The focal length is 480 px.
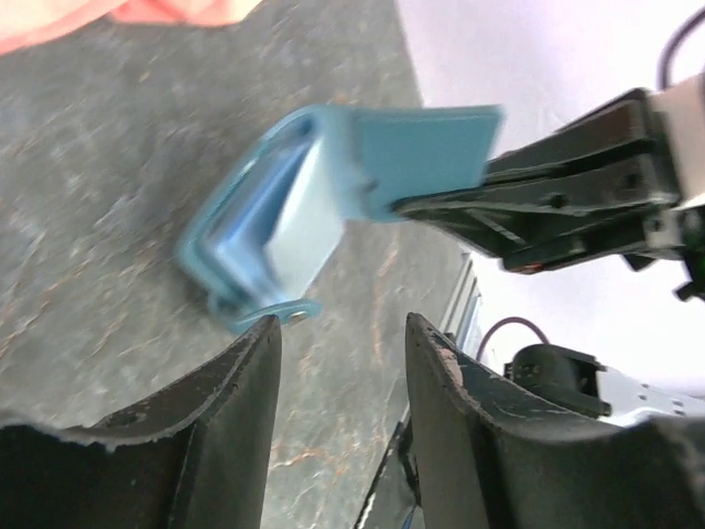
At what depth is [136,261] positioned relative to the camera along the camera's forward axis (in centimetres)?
19.7

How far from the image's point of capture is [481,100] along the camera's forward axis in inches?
24.94

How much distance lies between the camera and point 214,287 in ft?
0.646

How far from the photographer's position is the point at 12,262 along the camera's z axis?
154 mm

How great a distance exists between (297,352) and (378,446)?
129 mm

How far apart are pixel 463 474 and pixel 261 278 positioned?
142mm

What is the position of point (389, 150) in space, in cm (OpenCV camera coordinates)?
(1.6, -4.9, 20.7)

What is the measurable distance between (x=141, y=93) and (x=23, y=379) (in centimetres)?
12.9

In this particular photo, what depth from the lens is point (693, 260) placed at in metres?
0.299

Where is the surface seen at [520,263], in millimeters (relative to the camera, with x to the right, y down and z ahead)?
(98, 0, 279)

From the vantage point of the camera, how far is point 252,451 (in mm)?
104

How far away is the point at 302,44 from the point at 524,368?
0.333 meters

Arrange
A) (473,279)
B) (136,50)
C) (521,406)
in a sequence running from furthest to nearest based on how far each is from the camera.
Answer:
(473,279), (136,50), (521,406)

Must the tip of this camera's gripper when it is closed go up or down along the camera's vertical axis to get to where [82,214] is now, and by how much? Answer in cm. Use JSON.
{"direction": "up", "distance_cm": 3.8}

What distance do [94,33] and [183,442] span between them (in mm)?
196

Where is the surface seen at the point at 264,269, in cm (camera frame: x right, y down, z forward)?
(-3.7, 0.2, 20.3)

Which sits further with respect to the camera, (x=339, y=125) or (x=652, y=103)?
(x=652, y=103)

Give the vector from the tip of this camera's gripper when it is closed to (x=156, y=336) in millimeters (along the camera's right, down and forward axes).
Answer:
(-80, 12, 51)

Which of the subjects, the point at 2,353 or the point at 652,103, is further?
the point at 652,103

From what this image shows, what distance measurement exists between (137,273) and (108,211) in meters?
0.028

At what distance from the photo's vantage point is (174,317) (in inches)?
8.30

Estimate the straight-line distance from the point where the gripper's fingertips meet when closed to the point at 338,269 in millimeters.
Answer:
205

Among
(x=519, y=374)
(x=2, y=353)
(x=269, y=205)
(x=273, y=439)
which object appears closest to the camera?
(x=2, y=353)

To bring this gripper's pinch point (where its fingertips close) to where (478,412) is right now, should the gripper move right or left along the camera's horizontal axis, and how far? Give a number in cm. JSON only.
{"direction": "right", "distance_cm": 2.3}

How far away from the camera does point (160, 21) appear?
0.227 m

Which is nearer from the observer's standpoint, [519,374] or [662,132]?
[662,132]

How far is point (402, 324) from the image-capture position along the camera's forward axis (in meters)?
0.449
